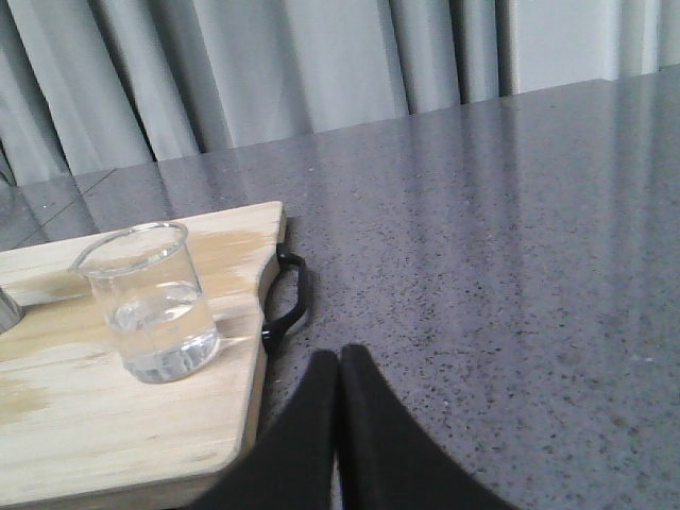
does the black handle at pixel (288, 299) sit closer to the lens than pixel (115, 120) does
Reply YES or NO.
YES
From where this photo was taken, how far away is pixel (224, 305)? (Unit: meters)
0.291 m
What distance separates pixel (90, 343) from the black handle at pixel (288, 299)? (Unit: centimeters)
11.0 cm
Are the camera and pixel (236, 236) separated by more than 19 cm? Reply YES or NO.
YES
